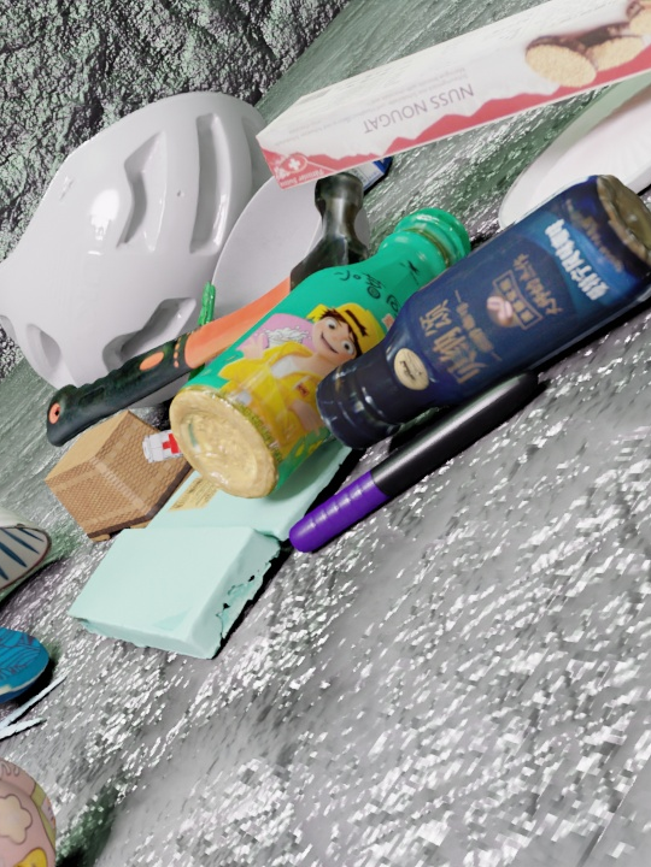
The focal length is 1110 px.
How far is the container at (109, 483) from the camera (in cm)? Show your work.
Edge pixels: (156, 430), (71, 516)
True span ≈ 8.6 cm
Apparent span = √((156 - 71)² + (516 - 430)²) = 121 px
Depth = focal length · true span / apparent span = 1110 · 8.6 / 121 = 78.9 cm
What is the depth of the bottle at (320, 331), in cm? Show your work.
Edge pixels: (193, 467), (456, 218)
True span ≈ 19.2 cm
Apparent span = √((456 - 193)² + (467 - 218)²) = 362 px
Depth = focal length · true span / apparent span = 1110 · 19.2 / 362 = 58.9 cm
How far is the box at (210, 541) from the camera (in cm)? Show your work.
Edge pixels: (330, 439), (185, 656)
True span ≈ 14.3 cm
Apparent span = √((330 - 185)² + (656 - 439)²) = 261 px
Depth = focal length · true span / apparent span = 1110 · 14.3 / 261 = 60.8 cm
